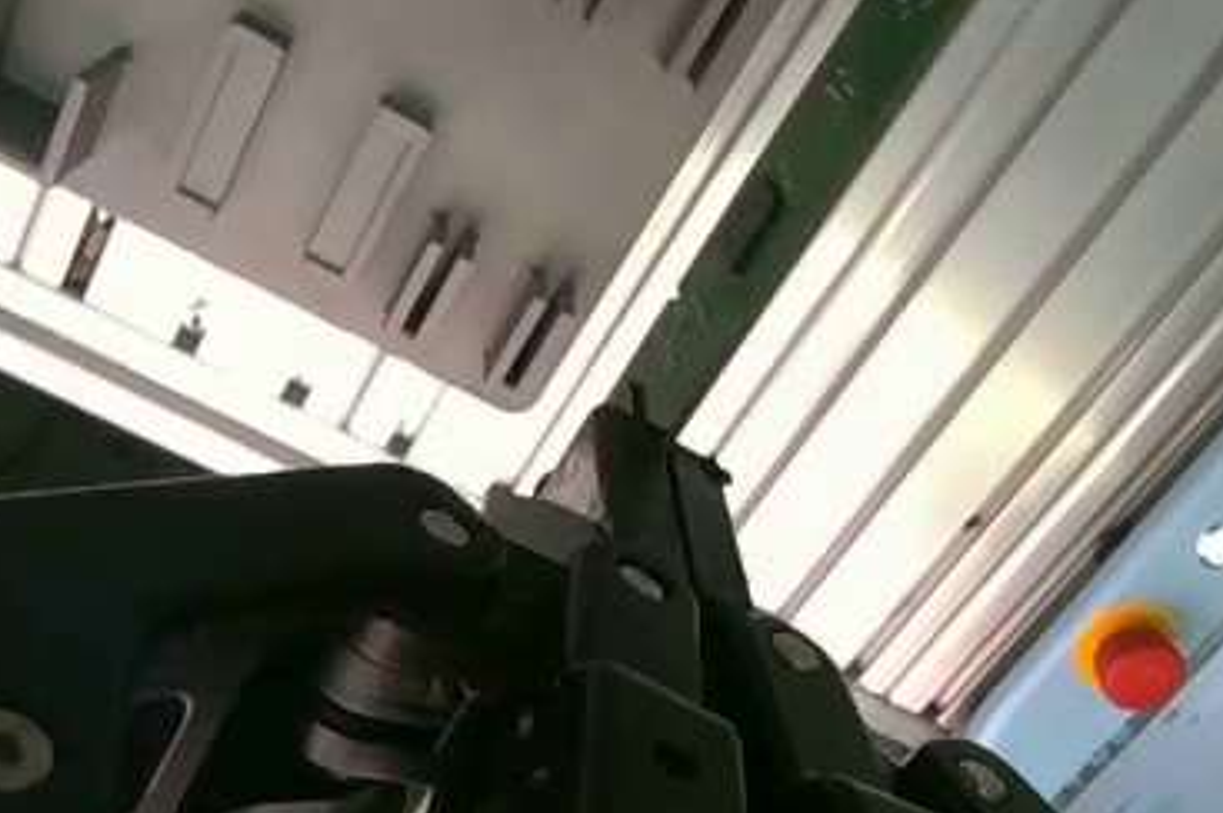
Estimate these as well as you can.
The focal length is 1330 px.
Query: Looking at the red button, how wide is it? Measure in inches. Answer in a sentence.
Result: That'd be about 1 inch.
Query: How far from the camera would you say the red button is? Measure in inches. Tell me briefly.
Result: 18 inches or so.
